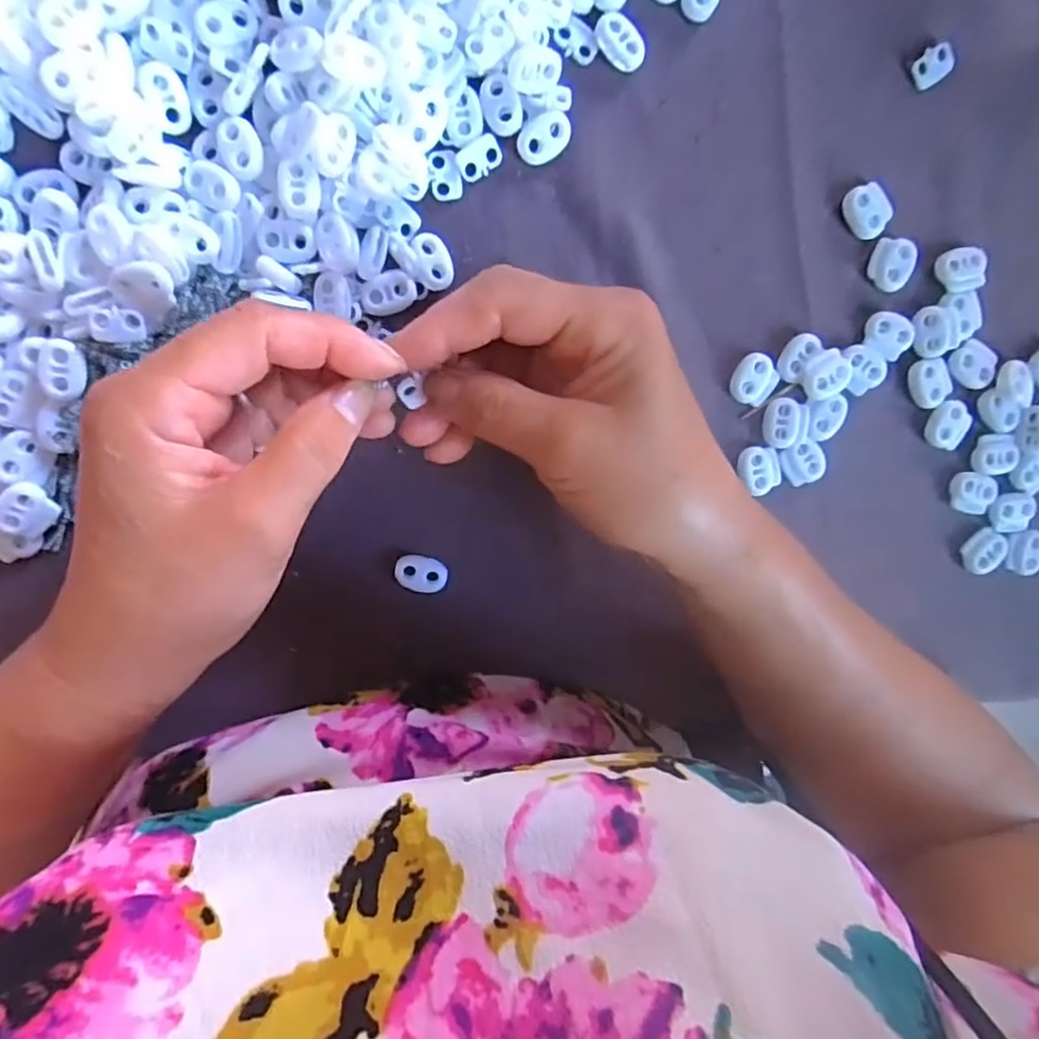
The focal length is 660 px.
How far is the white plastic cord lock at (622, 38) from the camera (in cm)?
26.3
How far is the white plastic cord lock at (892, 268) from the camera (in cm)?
29.3
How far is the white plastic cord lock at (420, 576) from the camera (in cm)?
29.0
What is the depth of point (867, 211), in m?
0.285
